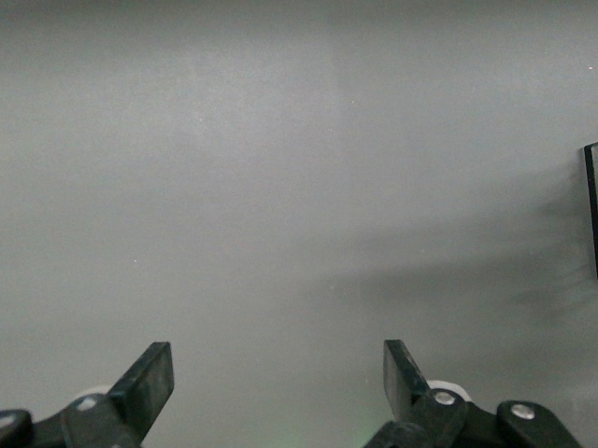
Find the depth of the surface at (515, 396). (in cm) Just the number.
62.9
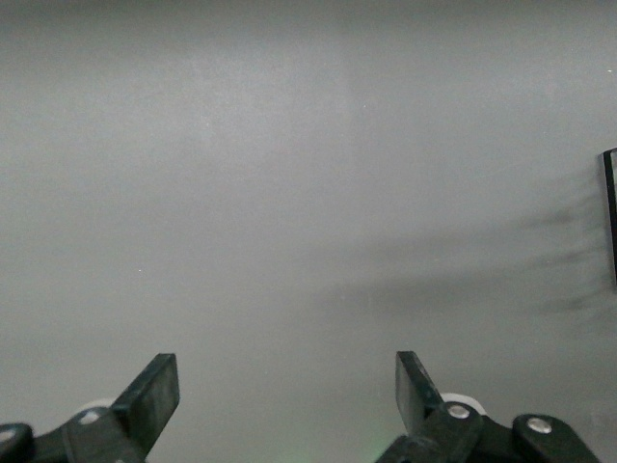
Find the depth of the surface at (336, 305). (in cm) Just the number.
59.9
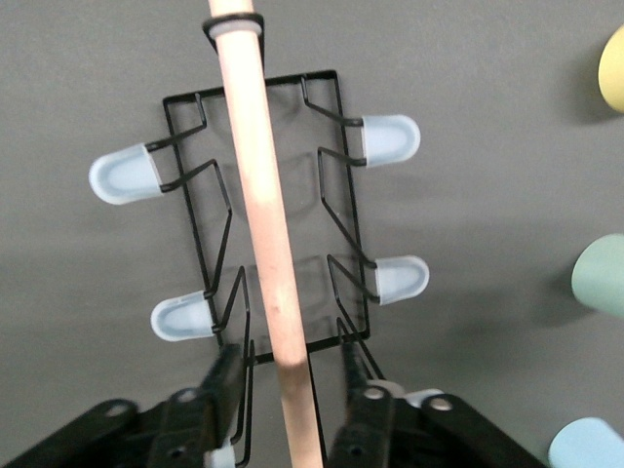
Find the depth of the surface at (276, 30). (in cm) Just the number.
28.7
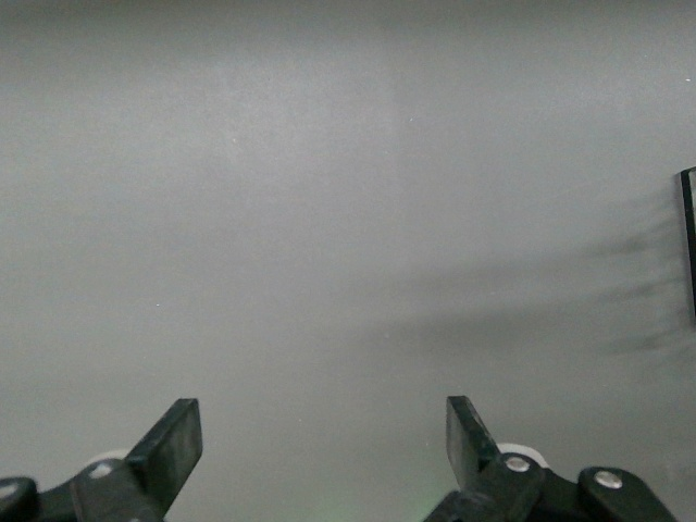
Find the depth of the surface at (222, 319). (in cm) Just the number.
59.5
